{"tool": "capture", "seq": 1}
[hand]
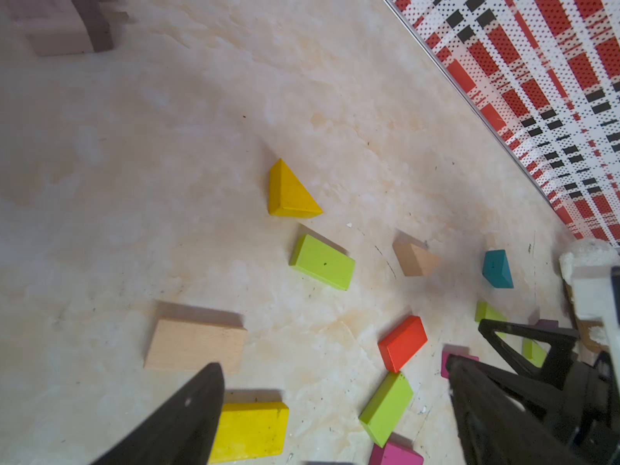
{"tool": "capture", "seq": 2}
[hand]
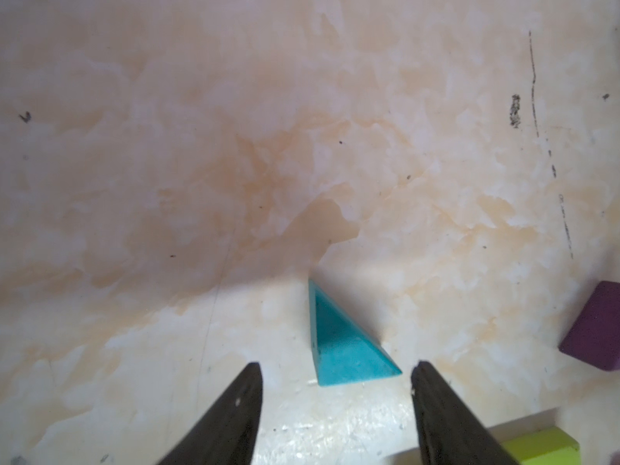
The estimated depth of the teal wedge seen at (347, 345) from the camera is 11.7 cm.
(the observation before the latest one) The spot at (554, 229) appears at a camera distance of 55.1 cm.
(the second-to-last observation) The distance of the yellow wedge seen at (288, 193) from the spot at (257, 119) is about 8.0 cm.
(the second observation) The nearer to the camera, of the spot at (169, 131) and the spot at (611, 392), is the spot at (169, 131).
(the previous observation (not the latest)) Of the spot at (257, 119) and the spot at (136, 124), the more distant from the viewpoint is the spot at (257, 119).
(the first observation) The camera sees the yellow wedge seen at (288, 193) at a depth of 22.0 cm.
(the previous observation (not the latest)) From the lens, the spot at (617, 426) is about 14.3 cm away.
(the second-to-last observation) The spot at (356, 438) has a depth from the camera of 25.1 cm.
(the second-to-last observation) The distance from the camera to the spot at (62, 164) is 18.4 cm.
